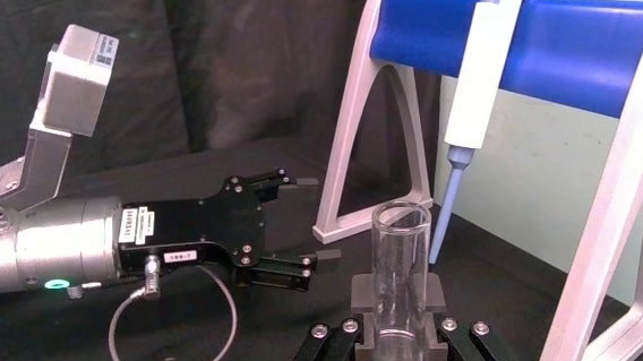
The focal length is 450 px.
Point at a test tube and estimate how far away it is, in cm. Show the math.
Pixel: (401, 222)
Opposite edges: (374, 290), (425, 290)
Size in the image = 425 - 374 = 51 px
Actual size ≈ 1.6 cm
Distance = focal length × actual size / size in the image = 450 × 1.6 / 51 = 14.1 cm
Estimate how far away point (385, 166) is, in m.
0.957
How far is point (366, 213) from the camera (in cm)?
55.2
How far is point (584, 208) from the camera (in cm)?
74.2
